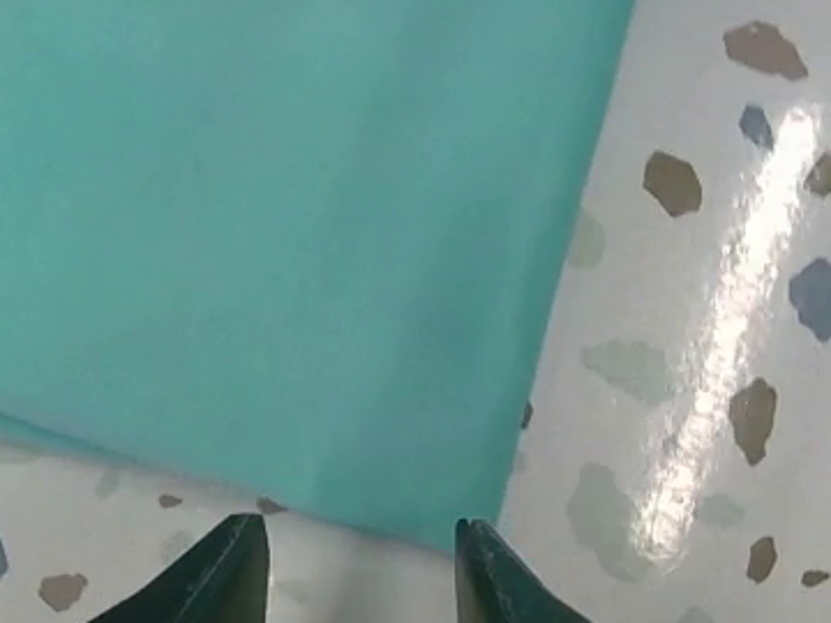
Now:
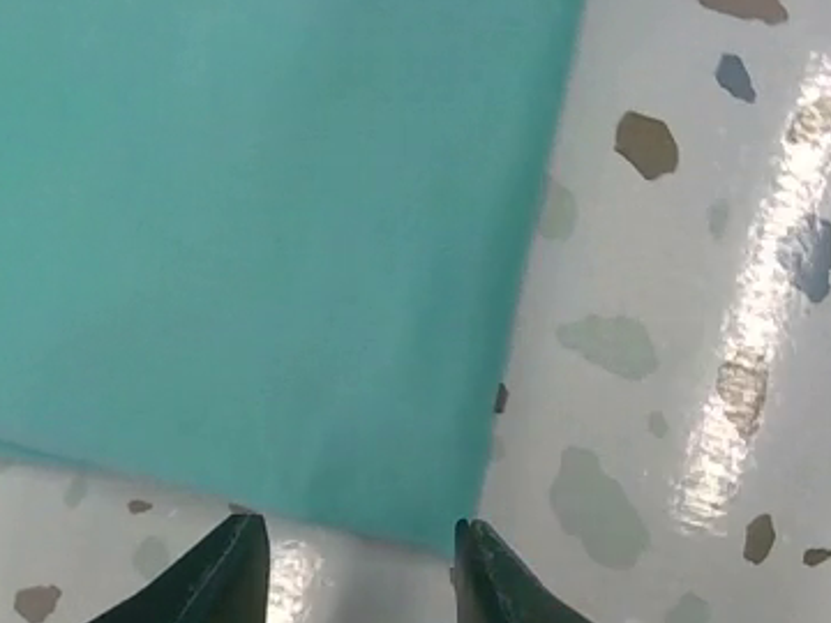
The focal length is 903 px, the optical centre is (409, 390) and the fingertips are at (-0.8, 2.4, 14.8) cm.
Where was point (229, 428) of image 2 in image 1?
[266, 428]
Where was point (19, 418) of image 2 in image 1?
[56, 407]
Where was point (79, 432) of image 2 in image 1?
[120, 425]
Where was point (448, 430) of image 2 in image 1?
[475, 440]
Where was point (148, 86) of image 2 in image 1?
[209, 97]
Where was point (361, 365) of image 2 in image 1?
[397, 375]
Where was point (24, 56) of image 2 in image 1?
[88, 60]
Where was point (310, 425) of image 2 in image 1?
[344, 430]
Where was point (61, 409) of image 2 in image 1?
[103, 402]
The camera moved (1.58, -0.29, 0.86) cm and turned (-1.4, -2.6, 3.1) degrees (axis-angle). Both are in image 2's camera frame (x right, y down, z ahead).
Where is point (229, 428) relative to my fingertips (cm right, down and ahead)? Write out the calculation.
Same point in image 1: (266, 428)
Lens distortion: small
Without the rotation = (266, 428) rotated by (1.4, 2.6, -3.1) degrees = (309, 412)
Shift in x = 309 - 229 = 80 px
Pixels from centre = 309 - 409 = -100 px
Depth = (focal length · move right - pixels from centre · move ahead) / shift = (903 · 1.58 - (-100) · 0.86) / 80 = (1426.74 - (-86)) / 80 = 1512.74 / 80 = 18.9 cm
Right of the camera = (x - centre x) · depth / focal length = (229 - 409) · 18.9 / 903 = -3.8 cm
Down from the camera = (y - centre y) · depth / focal length = (428 - 390) · 18.9 / 903 = 0.8 cm
From the fingertips = (right, down, depth) - fingertips = (-3.8, 0.8, 18.9) - (-0.8, 2.4, 14.8) = (-3.0, -1.6, 4.1) cm
Is that point where the fingertips would close? no
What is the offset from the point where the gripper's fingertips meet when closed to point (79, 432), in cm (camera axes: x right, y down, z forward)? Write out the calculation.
Same point in image 1: (120, 425)
Lens distortion: small
Without the rotation = (120, 425) rotated by (1.4, 2.6, -3.1) degrees = (166, 417)
Shift in x = 166 - 79 = 87 px
Pixels from centre = 166 - 409 = -243 px
Depth = (focal length · move right - pixels from centre · move ahead) / shift = (903 · 1.58 - (-243) · 0.86) / 87 = (1426.74 - (-208.98)) / 87 = 1635.72 / 87 = 18.8 cm
Right of the camera = (x - centre x) · depth / focal length = (79 - 409) · 18.8 / 903 = -6.9 cm
Down from the camera = (y - centre y) · depth / focal length = (432 - 390) · 18.8 / 903 = 0.9 cm
From the fingertips = (right, down, depth) - fingertips = (-6.9, 0.9, 18.8) - (-0.8, 2.4, 14.8) = (-6.1, -1.5, 4.0) cm
Is that point where the fingertips would close? no
